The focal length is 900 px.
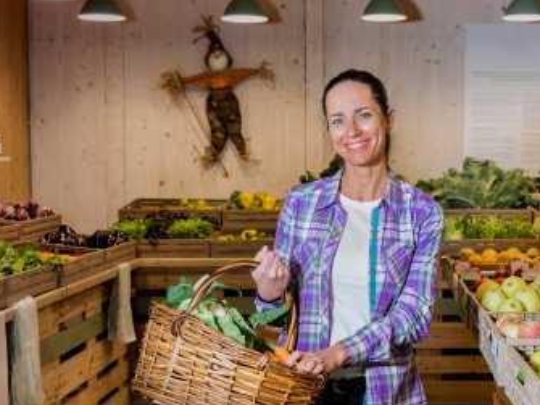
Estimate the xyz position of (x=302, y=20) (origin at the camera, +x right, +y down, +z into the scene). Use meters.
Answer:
(0.27, -1.51, 7.63)

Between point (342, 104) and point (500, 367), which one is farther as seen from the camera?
point (500, 367)

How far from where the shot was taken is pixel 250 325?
236 centimetres

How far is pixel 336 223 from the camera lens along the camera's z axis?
8.00 feet

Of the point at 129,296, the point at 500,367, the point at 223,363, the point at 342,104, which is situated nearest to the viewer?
the point at 223,363

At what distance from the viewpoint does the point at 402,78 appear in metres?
7.59

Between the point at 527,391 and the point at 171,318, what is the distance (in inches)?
44.5

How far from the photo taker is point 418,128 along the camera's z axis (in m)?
7.62

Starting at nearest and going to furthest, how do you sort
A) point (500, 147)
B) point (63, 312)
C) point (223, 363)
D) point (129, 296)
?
1. point (223, 363)
2. point (63, 312)
3. point (129, 296)
4. point (500, 147)

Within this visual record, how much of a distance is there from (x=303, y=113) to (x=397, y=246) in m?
5.34

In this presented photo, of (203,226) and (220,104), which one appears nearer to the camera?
(203,226)

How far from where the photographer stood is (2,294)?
12.8 ft

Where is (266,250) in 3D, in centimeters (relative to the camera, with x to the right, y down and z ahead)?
(-1, 12, 224)

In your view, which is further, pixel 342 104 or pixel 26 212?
pixel 26 212

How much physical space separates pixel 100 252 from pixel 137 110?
2.90m

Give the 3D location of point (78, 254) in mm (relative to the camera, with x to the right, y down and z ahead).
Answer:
(-1071, 293, 5195)

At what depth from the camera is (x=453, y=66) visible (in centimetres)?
757

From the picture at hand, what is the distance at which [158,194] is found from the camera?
308 inches

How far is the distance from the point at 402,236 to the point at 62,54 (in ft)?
19.6

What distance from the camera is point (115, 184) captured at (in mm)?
7863

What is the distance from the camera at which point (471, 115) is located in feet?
24.9

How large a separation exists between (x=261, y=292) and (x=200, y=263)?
3371 mm

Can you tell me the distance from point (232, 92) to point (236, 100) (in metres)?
0.08
